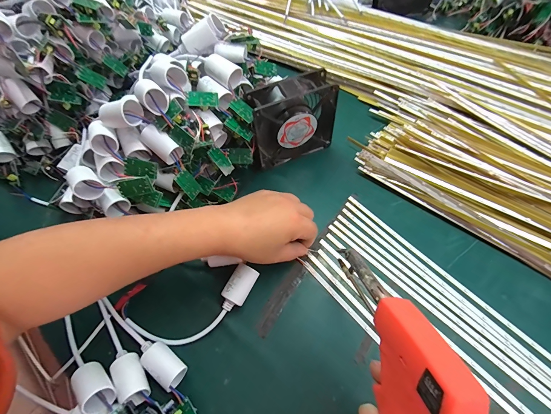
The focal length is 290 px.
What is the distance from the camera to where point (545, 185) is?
35.1cm

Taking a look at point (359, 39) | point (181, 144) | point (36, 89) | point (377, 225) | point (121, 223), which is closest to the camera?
point (121, 223)

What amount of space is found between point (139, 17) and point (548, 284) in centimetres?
73.1

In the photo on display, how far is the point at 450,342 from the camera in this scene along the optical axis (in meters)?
0.318

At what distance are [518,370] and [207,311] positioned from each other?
0.335m

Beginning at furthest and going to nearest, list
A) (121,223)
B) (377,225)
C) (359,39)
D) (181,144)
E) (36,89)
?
(359,39)
(36,89)
(377,225)
(181,144)
(121,223)

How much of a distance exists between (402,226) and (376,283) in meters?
0.163

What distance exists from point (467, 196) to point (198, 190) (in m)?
0.338

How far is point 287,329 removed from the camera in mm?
332

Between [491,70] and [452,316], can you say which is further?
[491,70]

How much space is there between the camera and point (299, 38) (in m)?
0.570

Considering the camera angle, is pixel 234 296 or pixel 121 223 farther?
pixel 234 296

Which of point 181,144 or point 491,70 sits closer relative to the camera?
point 181,144

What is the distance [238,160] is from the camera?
405 mm

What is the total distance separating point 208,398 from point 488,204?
0.392 m

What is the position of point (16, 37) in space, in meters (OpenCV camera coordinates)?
(-0.341, -0.223, 0.379)

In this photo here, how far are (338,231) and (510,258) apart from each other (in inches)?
8.43

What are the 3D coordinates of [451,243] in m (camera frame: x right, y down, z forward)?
(0.229, 0.046, 0.375)

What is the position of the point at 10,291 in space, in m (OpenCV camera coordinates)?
(-0.214, 0.068, 0.239)

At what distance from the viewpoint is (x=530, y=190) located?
13.65 inches

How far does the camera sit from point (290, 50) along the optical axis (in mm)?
566

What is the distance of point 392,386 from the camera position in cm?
20.1

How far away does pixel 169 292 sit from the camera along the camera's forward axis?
36.6 cm
